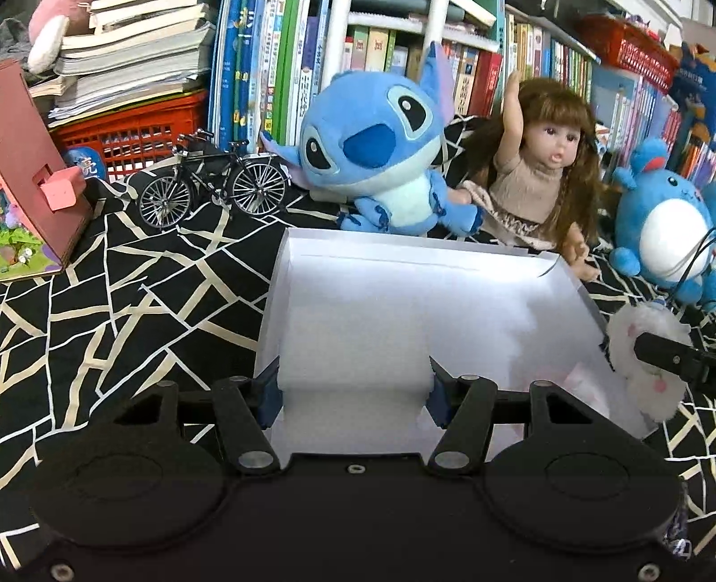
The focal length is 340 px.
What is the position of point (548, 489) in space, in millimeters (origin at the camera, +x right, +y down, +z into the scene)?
(34, 36, 43)

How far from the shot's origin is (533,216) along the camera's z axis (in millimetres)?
377

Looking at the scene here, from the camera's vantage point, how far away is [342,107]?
0.883ft

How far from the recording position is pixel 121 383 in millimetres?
187

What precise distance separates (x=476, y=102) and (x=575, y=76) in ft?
0.766

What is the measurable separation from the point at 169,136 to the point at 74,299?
208 millimetres

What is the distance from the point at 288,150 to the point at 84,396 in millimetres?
313

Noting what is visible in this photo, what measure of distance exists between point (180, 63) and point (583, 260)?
538 millimetres

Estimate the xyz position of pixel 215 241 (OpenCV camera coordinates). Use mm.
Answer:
(-147, -43, 326)

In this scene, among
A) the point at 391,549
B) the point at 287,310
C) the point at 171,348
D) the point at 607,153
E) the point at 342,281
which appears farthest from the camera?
the point at 607,153

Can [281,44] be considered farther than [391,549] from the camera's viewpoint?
Yes

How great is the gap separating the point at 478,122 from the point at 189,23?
364 millimetres

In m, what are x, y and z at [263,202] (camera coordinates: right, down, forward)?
(-0.109, -0.095, 0.376)

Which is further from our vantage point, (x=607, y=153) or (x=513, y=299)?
(x=607, y=153)

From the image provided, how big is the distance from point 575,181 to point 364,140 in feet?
0.901

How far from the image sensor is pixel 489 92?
14.43 inches

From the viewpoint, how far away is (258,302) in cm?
27.1

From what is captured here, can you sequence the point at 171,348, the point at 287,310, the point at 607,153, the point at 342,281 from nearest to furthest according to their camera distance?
the point at 171,348 → the point at 287,310 → the point at 342,281 → the point at 607,153

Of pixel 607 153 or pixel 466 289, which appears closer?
pixel 466 289

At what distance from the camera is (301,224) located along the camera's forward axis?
37.7cm

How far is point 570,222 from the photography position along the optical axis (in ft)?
1.195

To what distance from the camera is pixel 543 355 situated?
0.842ft

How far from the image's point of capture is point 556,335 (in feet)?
0.906
